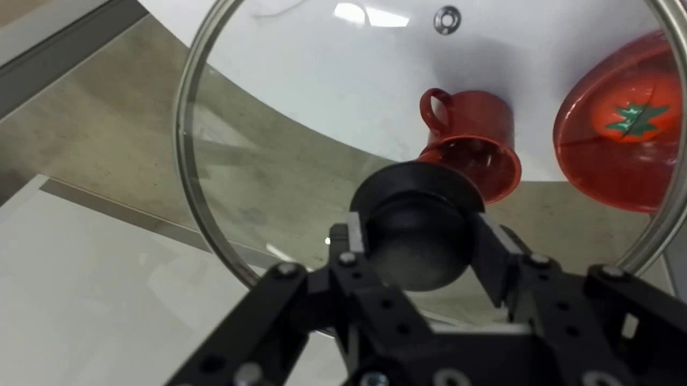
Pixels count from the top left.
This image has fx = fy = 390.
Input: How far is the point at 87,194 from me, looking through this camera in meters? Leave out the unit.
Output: 2.591
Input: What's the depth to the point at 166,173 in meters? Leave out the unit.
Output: 2.191
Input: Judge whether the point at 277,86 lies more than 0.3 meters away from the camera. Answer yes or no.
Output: yes
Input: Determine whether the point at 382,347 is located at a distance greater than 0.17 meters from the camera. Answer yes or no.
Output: no
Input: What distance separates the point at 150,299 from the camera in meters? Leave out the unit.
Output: 2.145
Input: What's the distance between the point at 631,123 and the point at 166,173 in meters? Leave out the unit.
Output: 2.233
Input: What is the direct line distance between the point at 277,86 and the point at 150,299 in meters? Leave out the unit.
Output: 2.065
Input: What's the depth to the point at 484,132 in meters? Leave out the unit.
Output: 0.345
